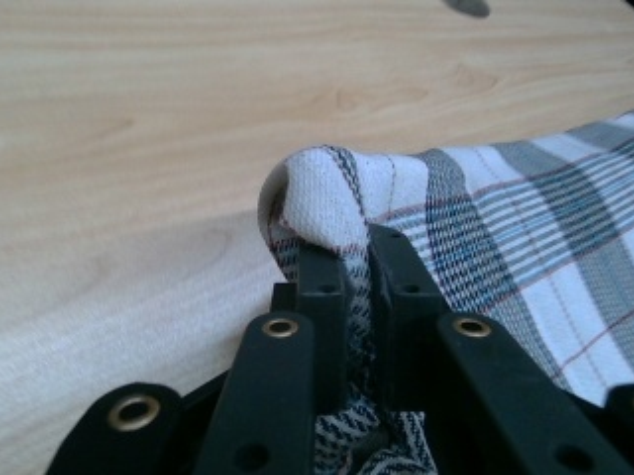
* **pixel [123, 240] z-depth (centimetres):** 14
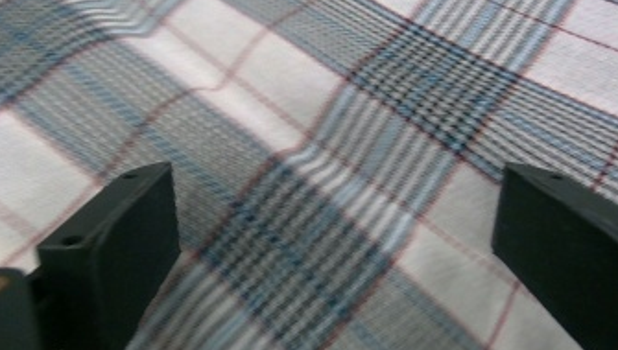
* **pixel [467, 319] z-depth (centimetres):** 10
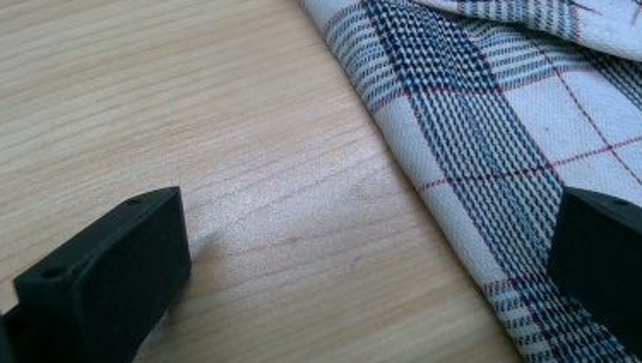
* **pixel [476, 47] z-depth (centimetres):** 12
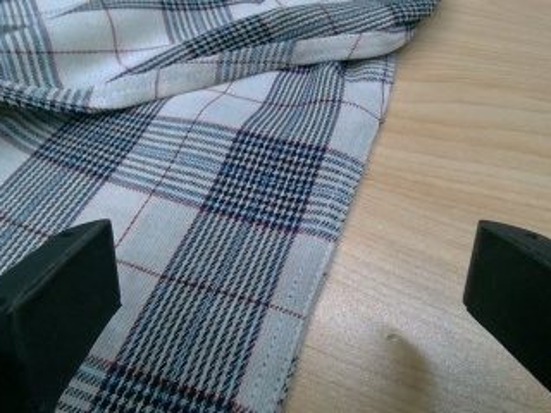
* **pixel [212, 136] z-depth (centimetres):** 15
